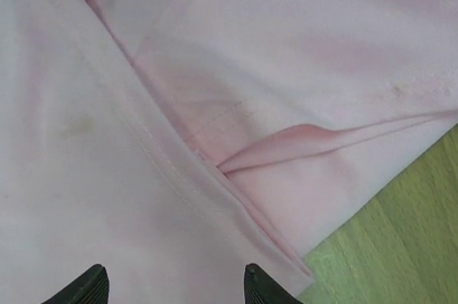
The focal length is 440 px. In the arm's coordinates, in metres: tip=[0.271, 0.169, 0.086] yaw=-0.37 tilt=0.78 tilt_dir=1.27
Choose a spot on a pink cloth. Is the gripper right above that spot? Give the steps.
Pink cloth: at (17, 146)
Where the gripper would land: (187, 246)
Gap right in the picture ~ -0.087 m
Gap up in the picture ~ 0.050 m
Picture right, in the arm's axes = (cos(yaw), sin(yaw)) = (cos(-0.37), sin(-0.37)) = (0.932, -0.362)
Picture up, in the arm's axes = (-sin(yaw), cos(yaw)) = (0.362, 0.932)
Move = gap right * picture right + gap up * picture up = -0.087 * (0.932, -0.362) + 0.050 * (0.362, 0.932) = (-0.063, 0.078) m
Goal = tip + move = (0.271, 0.169) + (-0.063, 0.078) = (0.208, 0.247) m
Length of the move = sqrt((-0.063)**2 + 0.078**2) = 0.100 m
Lined up (within 0.02 m)? 0.100 >= 0.02, so no
